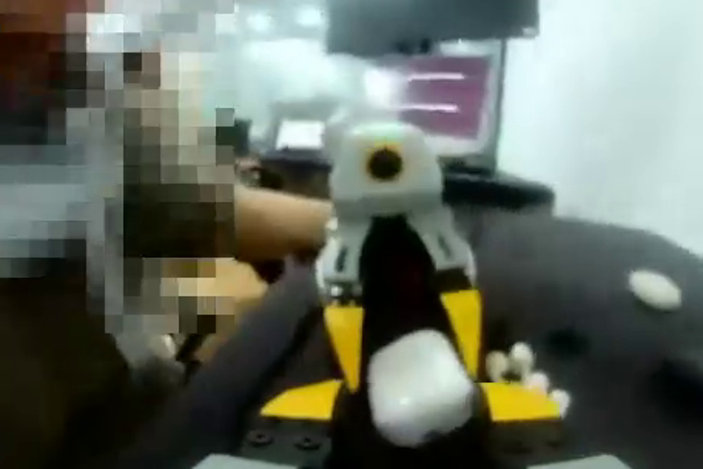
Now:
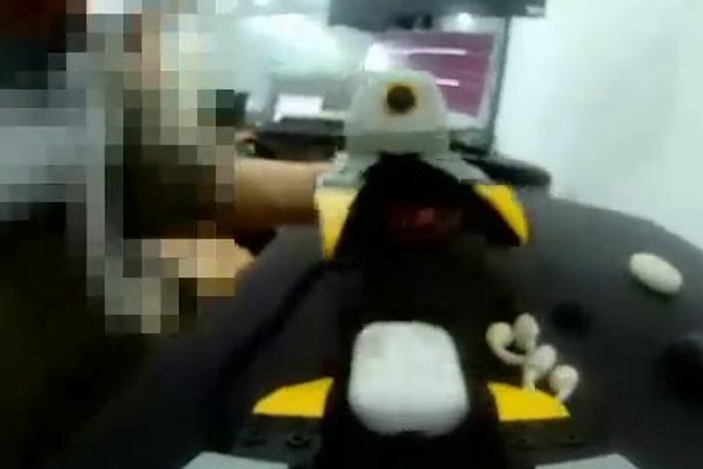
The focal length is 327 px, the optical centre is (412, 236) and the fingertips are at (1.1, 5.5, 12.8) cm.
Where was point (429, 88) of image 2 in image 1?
[415, 148]
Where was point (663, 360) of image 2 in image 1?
[659, 375]
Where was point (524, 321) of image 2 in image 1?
[519, 350]
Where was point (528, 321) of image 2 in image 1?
[522, 350]
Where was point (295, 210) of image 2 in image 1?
[300, 242]
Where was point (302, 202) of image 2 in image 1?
[307, 237]
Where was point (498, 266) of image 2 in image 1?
[497, 291]
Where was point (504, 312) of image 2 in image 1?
[501, 337]
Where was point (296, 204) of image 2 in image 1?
[302, 237]
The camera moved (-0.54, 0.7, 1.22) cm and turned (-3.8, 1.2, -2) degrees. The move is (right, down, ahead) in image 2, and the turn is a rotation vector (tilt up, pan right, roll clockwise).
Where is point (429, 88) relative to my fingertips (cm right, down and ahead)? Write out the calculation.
In image 1: (415, 148)
Lens distortion: too large to triangulate
Depth by eye ≈ 22.0 cm
Right of the camera ≈ 1.2 cm
Down from the camera ≈ -10.7 cm
Offset = (right, down, depth) − fingertips = (1.2, -10.7, 22.0) − (1.1, 5.5, 12.8) = (0.1, -16.2, 9.2) cm
Would the fingertips close on that exact spot? no
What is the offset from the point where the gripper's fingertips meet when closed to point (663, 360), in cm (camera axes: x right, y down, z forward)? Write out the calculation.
In image 1: (659, 375)
Lens distortion: too large to triangulate
Depth by eye ≈ 15.1 cm
Right of the camera ≈ 16.0 cm
Down from the camera ≈ 7.9 cm
Offset = (right, down, depth) − fingertips = (16.0, 7.9, 15.1) − (1.1, 5.5, 12.8) = (14.9, 2.4, 2.3) cm
Would the fingertips close on that exact spot? no
